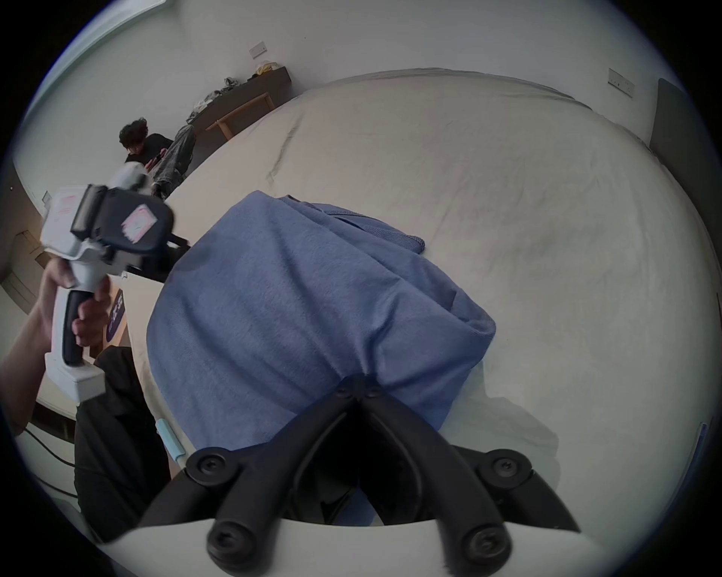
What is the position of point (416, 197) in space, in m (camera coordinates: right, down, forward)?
(0.050, -0.083, 0.178)

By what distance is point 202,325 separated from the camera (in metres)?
0.135

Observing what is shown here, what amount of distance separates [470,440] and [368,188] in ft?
0.732

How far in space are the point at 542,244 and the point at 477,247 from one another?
2.30 inches

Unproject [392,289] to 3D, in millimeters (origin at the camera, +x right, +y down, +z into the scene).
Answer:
(18, 0, 120)

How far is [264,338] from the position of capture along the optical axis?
0.406ft

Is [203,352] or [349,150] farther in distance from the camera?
[349,150]

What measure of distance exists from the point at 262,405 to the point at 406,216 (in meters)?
0.175

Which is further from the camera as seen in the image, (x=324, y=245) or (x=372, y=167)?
(x=372, y=167)

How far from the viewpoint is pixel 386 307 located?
0.116 meters

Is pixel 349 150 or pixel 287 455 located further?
pixel 349 150

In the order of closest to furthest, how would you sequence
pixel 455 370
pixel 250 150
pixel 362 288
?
pixel 455 370
pixel 362 288
pixel 250 150

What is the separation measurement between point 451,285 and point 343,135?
319 mm

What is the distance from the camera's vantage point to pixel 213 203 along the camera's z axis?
1.016ft

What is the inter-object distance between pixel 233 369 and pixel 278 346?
3.9 cm

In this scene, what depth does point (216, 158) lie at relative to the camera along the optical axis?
547 mm

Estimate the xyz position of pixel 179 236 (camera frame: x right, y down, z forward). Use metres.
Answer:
(-0.340, -0.099, 0.298)

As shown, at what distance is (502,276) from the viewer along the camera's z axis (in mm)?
124

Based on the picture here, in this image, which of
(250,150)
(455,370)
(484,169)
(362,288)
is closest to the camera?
(455,370)

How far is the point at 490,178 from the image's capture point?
17.1 cm

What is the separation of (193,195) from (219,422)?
1.813ft

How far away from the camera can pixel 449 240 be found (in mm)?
148

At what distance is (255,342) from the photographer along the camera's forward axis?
124 mm
